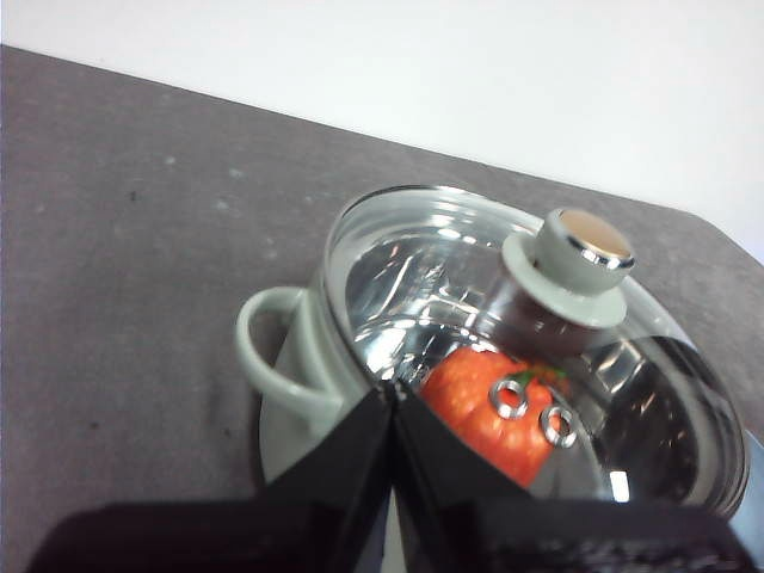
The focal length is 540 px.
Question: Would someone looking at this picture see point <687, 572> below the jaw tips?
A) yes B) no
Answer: A

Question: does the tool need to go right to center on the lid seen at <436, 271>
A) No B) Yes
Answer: B

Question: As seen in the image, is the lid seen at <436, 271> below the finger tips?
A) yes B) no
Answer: B

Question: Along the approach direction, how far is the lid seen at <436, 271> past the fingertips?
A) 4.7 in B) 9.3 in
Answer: B

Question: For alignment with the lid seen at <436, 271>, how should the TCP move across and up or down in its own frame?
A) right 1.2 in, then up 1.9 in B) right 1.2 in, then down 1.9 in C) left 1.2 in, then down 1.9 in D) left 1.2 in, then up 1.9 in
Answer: B

